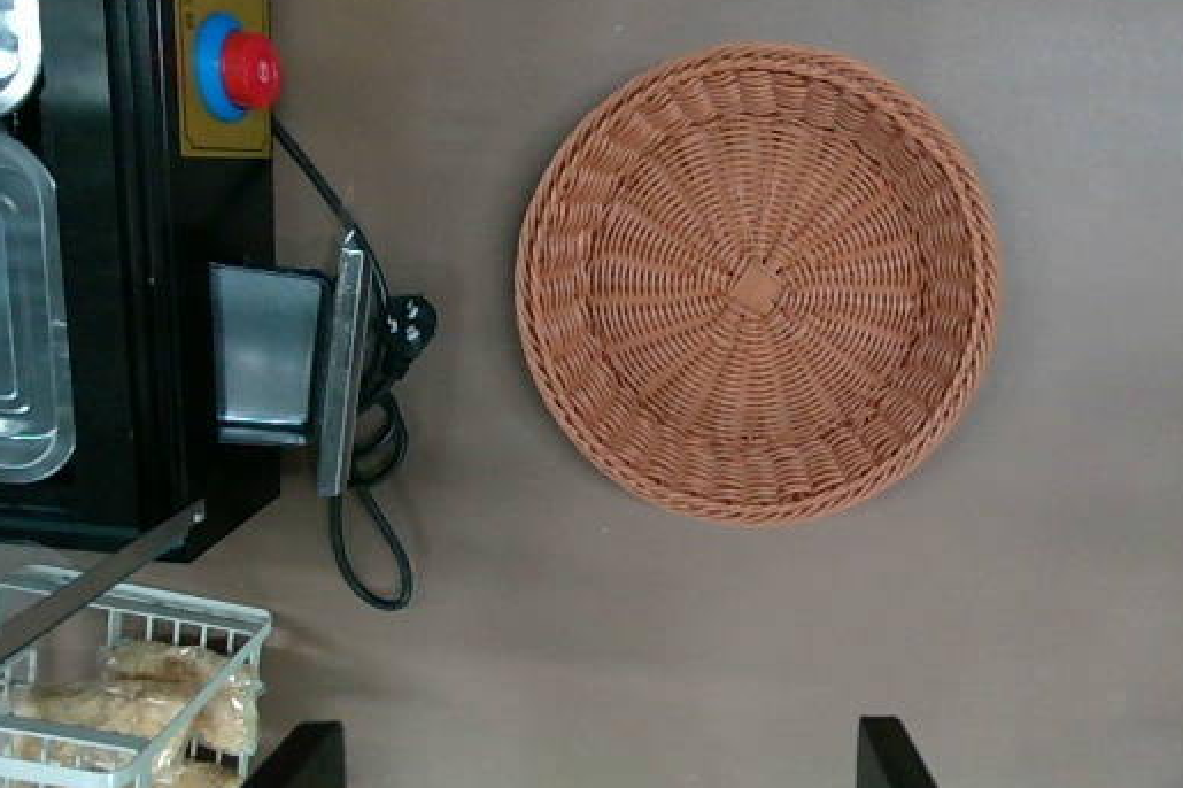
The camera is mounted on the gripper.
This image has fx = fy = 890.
<question>Is the reddish-brown wicker basket at column 759, row 244 more than 0.2m in width? Return a boolean.</question>
<answer>True</answer>
<question>How far from the camera would you say the reddish-brown wicker basket at column 759, row 244 is, in meters?</question>
<answer>0.571m</answer>
